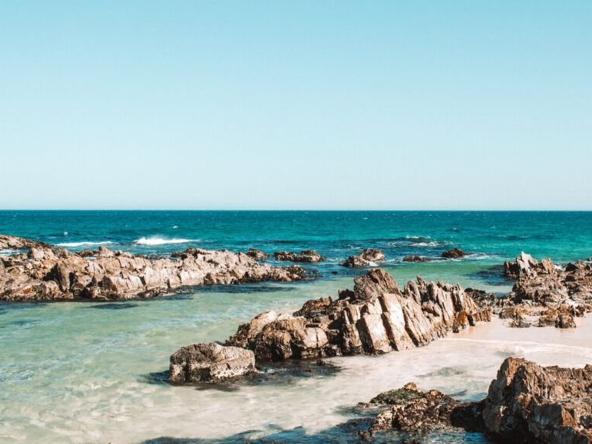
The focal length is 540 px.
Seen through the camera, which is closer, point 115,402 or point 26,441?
point 26,441

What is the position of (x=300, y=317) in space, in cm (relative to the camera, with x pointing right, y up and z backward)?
(17, -323, -1833)

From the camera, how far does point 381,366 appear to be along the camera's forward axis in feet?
50.8

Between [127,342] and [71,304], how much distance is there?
9233 mm

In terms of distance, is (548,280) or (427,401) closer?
(427,401)

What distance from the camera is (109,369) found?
1582 centimetres

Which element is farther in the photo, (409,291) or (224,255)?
(224,255)

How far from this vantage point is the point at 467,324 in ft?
67.7

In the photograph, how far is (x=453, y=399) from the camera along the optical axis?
1163 centimetres

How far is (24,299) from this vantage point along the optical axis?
27976 mm

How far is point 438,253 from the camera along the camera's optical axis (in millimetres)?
54694

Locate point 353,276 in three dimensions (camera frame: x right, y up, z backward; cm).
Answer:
(401, -376, -3735)

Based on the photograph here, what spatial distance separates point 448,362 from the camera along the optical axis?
1552cm

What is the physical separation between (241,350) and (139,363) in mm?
3290

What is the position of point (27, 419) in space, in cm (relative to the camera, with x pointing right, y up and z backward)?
(-586, -432, -1227)

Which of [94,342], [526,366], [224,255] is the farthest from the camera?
[224,255]

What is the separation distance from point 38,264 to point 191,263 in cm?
876

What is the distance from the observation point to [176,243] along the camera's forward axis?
6667 cm

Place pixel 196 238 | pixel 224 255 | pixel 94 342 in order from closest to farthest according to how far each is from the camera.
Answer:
1. pixel 94 342
2. pixel 224 255
3. pixel 196 238

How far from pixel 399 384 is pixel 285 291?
17.2 m

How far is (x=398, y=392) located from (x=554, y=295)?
1690cm

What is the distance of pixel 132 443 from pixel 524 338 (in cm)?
1339

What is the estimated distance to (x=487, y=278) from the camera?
35739mm
